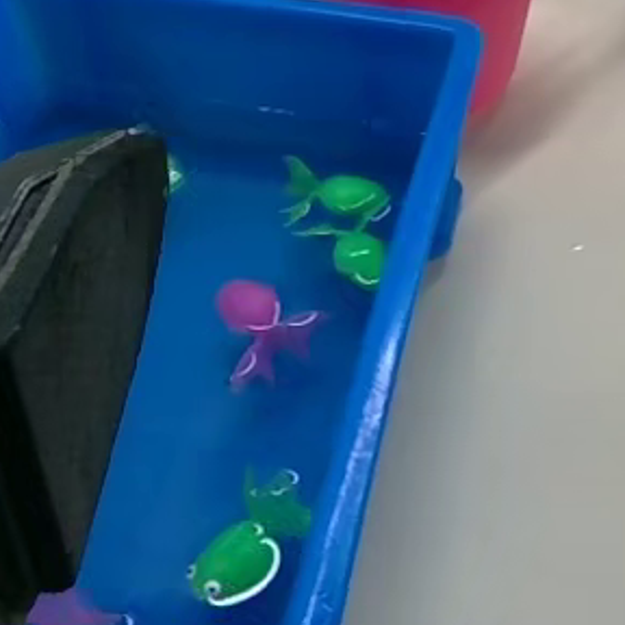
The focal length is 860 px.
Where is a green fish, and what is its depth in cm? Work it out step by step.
Location: (239, 563)
Edge pixels: (214, 606), (294, 473)
Apparent span = sqrt((294 - 214)**2 + (606 - 473)**2) = 155 px
Actual span ~ 4.2 cm
Distance from the camera = focal length * actual span / apparent span = 860 * 4.2 / 155 = 23.3 cm
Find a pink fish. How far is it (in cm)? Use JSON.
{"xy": [248, 304], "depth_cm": 28.2}
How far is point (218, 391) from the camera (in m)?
0.266
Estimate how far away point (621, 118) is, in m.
0.404
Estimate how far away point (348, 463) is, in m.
0.192
